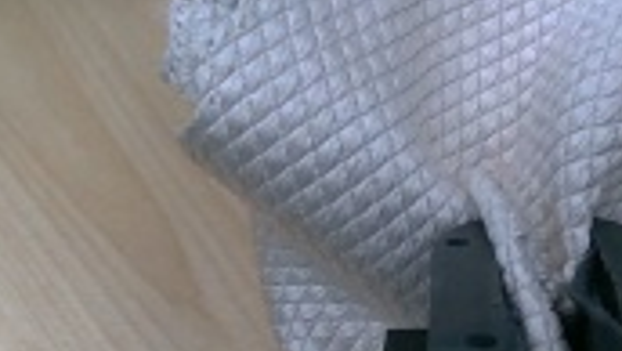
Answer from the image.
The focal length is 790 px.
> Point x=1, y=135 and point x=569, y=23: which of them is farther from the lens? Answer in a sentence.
It's point x=1, y=135.
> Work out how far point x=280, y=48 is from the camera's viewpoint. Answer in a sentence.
It's roughly 11.1 centimeters from the lens.
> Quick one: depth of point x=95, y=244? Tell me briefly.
17.2 centimeters.
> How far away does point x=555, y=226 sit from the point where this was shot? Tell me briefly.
Estimated at 9.7 centimeters.
